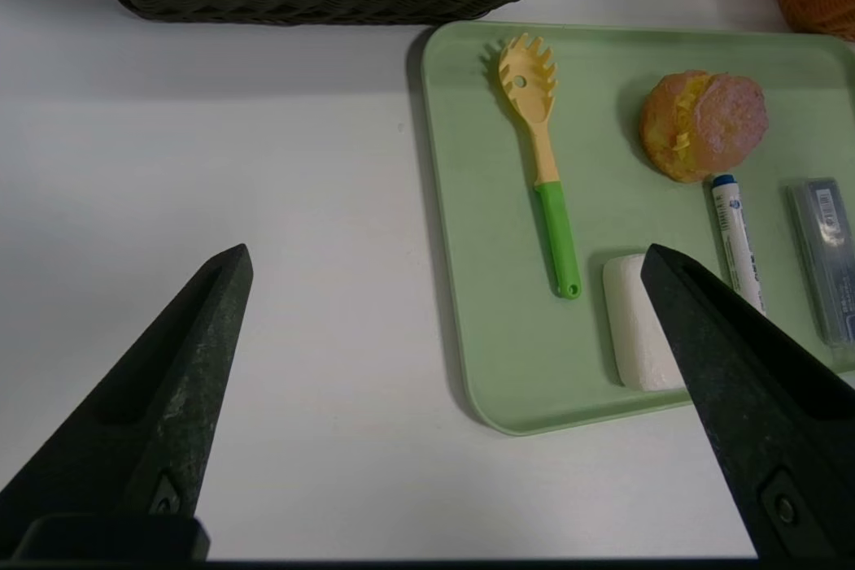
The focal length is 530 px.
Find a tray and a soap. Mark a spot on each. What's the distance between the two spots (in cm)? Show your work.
Tray: at (543, 385), depth ≈ 33.1 cm
Soap: at (648, 369), depth ≈ 32.2 cm
Gap in the image plane ≈ 6.4 cm
Depth gap = 33.1 − 32.2 = 0.9 cm
Straight-line distance = √(gap in the image plane² + depth gap²) = √(6.4² + 0.9²) = 6.5 cm
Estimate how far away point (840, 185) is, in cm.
41.6
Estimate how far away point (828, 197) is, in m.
0.39
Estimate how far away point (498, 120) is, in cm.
35.5
